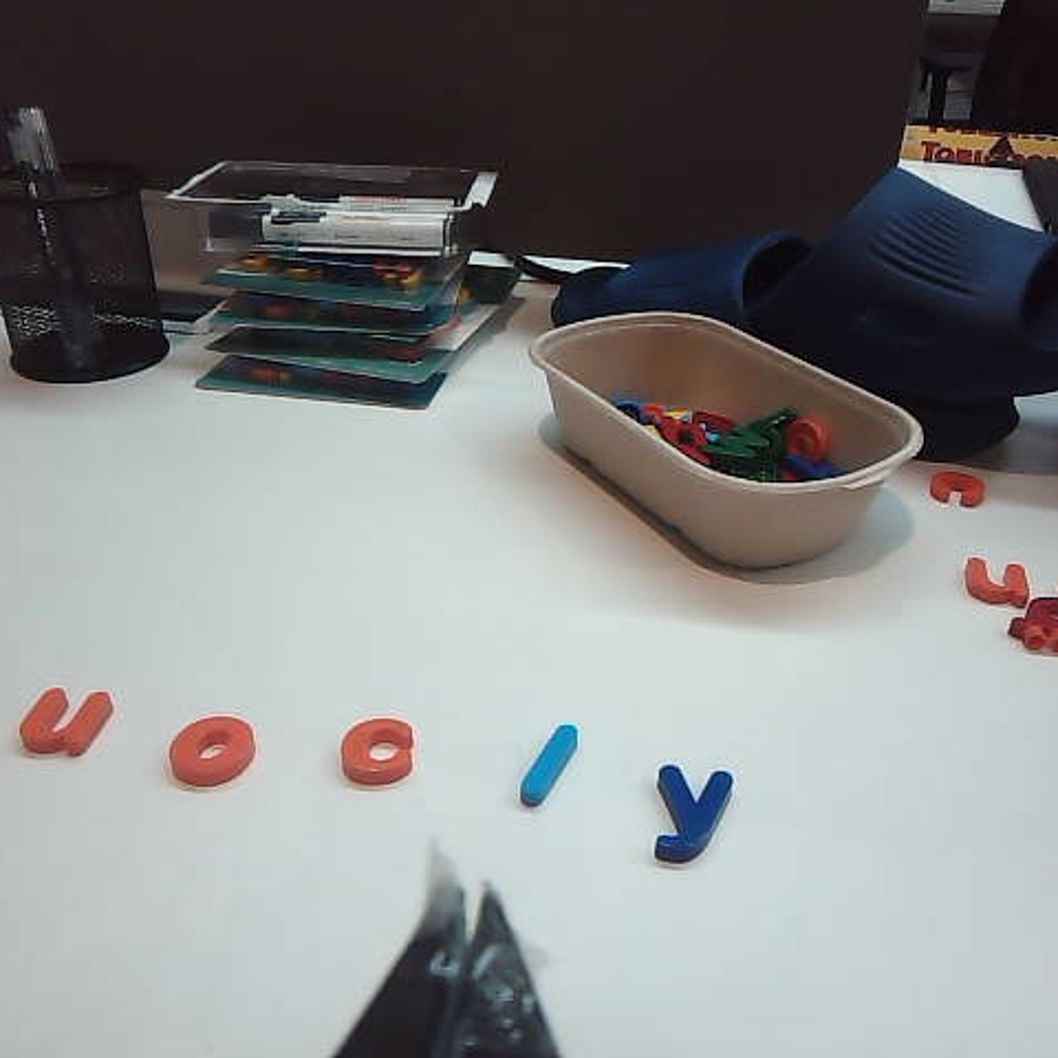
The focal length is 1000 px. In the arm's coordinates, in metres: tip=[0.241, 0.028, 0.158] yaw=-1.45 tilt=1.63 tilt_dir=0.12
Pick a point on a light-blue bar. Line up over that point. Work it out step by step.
Light-blue bar: at (549, 763)
Going straight down, the gripper lands: below the image
Offset right in the image ≈ 0.005 m
Offset up in the image ≈ 0.169 m
Image right, in the arm's axes = (cos(yaw), sin(yaw)) = (cos(-1.45), sin(-1.45)) = (0.121, -0.993)
Image up, in the arm's axes = (-sin(yaw), cos(yaw)) = (0.993, 0.121)
Move = offset right × image right + offset up × image up = 0.005 × (0.121, -0.993) + 0.169 × (0.993, 0.121) = (0.168, 0.015) m
Goal = tip + move = (0.241, 0.028) + (0.168, 0.015) = (0.409, 0.043) m
Length of the move = √(0.168² + 0.015²) = 0.169 m
Lined up before the move (within 0.02 m)? 0.169 ≥ 0.02, so no
